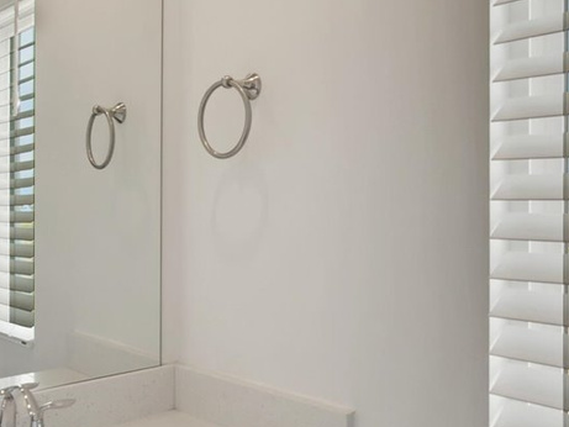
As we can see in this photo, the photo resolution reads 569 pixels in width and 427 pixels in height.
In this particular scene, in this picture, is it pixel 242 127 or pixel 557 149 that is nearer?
pixel 557 149

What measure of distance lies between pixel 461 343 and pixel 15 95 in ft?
3.68

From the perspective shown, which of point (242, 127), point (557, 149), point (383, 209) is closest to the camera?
point (557, 149)

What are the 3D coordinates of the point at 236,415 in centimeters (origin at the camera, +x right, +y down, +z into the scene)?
(-10, 47, 137)

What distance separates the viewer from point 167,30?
1639 mm

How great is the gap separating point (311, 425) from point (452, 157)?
61cm

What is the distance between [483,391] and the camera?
917 mm

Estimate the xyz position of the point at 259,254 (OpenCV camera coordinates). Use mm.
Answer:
(-46, 96, 1350)

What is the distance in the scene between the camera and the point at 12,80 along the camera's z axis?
1.46 meters

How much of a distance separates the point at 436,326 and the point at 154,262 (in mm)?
858

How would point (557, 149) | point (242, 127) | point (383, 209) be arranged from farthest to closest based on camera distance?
point (242, 127) → point (383, 209) → point (557, 149)

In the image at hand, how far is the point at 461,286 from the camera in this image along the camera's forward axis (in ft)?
3.14

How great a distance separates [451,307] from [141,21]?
1108 mm

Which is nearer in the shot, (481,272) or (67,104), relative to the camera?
(481,272)

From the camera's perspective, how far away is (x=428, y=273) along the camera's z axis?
1.01 m

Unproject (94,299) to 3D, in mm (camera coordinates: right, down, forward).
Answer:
(-446, 214, 1525)

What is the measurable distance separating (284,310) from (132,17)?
85 cm

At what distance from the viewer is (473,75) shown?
0.96 meters

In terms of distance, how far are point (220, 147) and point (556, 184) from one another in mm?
848

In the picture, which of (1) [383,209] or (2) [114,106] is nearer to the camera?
(1) [383,209]

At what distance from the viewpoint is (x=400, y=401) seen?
1.04 meters

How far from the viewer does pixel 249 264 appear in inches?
54.2

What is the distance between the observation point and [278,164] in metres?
1.30
